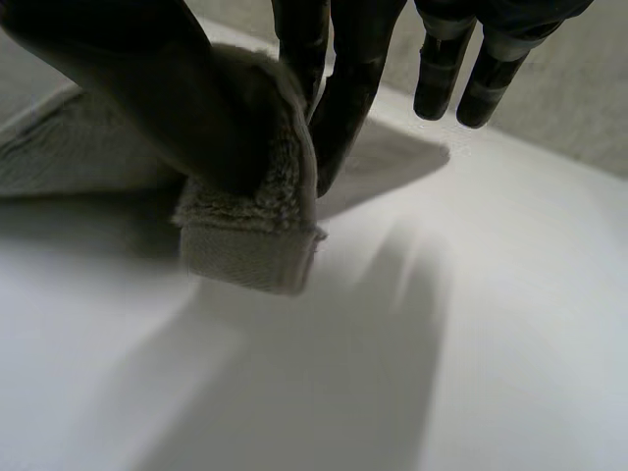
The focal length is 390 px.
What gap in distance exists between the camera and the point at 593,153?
0.624 meters

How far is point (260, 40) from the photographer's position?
0.767 metres

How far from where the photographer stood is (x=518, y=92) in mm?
630

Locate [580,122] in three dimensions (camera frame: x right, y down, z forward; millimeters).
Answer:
(432, -177, 613)

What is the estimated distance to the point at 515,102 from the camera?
0.638 metres

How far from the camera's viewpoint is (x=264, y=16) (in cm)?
74.5

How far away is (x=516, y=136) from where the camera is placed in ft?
2.157

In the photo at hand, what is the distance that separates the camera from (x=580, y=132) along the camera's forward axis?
0.619 meters

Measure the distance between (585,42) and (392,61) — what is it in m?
0.289

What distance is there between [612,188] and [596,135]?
120 millimetres

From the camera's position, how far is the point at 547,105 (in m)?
0.622

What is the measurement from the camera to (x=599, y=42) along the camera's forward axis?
1.853 feet

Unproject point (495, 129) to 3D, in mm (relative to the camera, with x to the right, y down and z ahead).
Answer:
(315, -177, 657)

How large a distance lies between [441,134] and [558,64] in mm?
235

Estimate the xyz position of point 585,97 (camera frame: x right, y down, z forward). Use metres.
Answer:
(0.429, -0.211, 0.598)
